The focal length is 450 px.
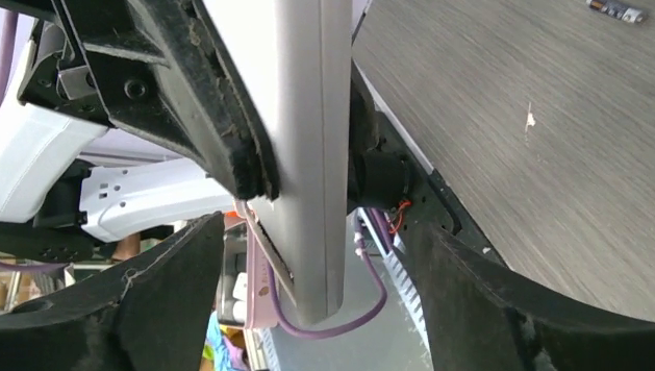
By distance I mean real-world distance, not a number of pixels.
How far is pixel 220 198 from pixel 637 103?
1.101 feet

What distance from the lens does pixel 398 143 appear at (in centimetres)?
50.7

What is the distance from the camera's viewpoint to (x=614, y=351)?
0.05 meters

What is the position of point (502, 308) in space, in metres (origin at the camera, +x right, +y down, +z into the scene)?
(0.029, 0.021, 0.076)

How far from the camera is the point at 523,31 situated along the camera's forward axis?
37.6cm

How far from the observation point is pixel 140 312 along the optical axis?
0.270 ft

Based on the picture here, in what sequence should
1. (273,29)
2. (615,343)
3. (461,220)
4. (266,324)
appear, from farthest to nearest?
1. (266,324)
2. (461,220)
3. (273,29)
4. (615,343)

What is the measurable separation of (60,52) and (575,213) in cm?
34.2

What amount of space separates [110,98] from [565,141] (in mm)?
314

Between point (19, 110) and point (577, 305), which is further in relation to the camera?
point (19, 110)

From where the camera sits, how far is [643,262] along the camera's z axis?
282 millimetres

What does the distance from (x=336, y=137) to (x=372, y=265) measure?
46.4 cm

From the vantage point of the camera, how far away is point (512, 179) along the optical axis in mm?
374

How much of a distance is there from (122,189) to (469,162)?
0.32 meters

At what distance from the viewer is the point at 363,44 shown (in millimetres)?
604

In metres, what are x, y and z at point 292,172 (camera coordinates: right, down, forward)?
(-0.007, -0.003, 0.087)

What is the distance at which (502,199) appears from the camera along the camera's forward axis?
15.01 inches

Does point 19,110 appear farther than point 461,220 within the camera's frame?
No

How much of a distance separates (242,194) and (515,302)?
0.177 ft

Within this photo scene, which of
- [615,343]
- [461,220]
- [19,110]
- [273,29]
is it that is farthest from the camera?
[461,220]

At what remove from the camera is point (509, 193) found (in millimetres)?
376

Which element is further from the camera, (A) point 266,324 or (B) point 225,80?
(A) point 266,324

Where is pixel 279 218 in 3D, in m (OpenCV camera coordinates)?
(-0.011, 0.007, 0.103)
